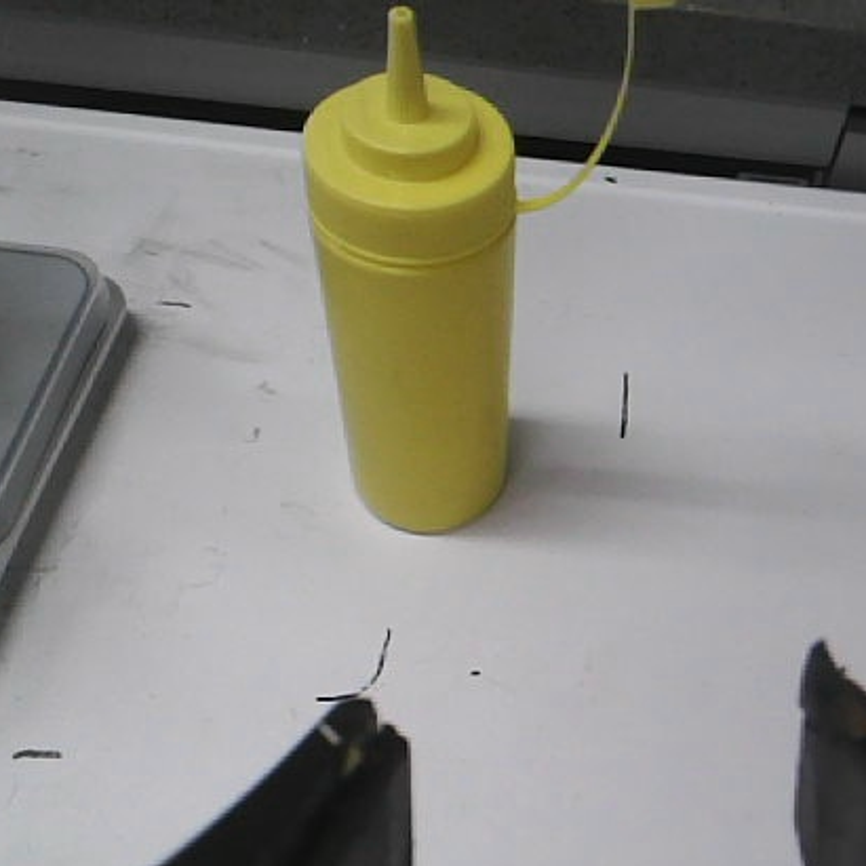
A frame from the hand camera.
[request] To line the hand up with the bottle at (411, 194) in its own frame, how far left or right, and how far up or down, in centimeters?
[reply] 5.0 cm left; 4.4 cm up
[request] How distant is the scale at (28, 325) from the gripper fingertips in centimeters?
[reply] 37.8 cm
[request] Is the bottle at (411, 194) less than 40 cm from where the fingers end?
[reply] Yes
